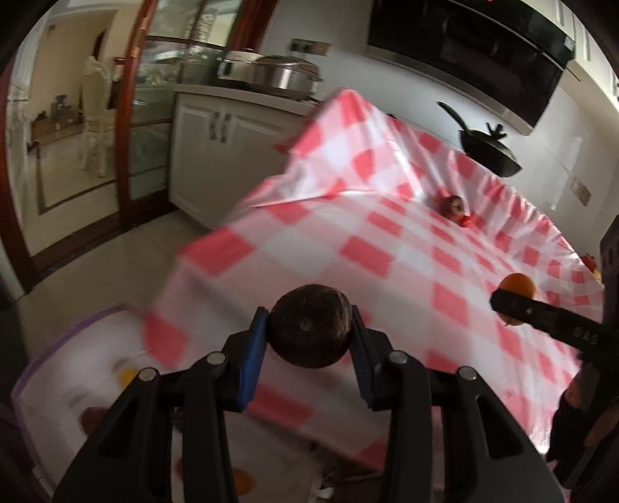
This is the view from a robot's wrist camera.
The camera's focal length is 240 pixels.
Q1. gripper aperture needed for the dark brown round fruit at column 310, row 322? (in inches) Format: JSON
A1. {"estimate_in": 1.5}

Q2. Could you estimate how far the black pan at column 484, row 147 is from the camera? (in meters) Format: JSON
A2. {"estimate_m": 0.599}

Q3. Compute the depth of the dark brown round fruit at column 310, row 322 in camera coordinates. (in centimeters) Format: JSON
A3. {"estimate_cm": 9.9}

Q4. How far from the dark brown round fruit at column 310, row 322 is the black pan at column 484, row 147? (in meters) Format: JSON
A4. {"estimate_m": 0.887}

